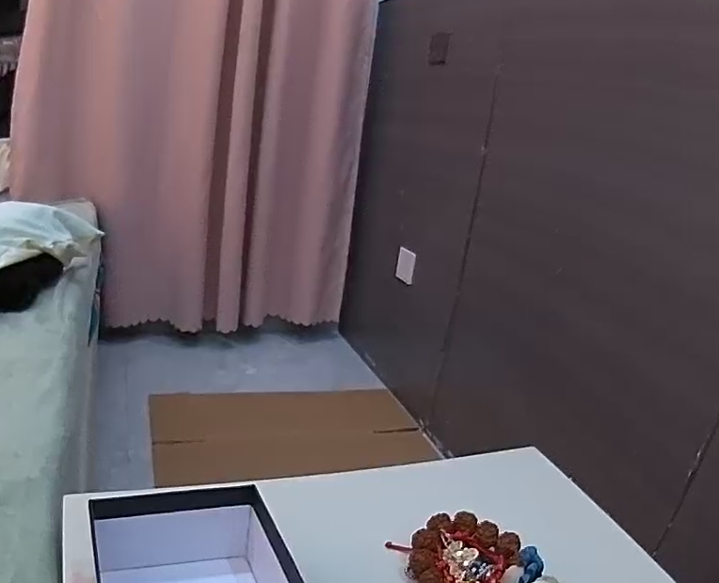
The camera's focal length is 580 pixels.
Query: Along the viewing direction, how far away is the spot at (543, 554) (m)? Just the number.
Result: 0.40
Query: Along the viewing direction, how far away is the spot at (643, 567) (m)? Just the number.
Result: 0.39
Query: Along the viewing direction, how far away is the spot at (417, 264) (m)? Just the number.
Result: 1.56
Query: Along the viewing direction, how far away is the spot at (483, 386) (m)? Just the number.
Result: 1.24
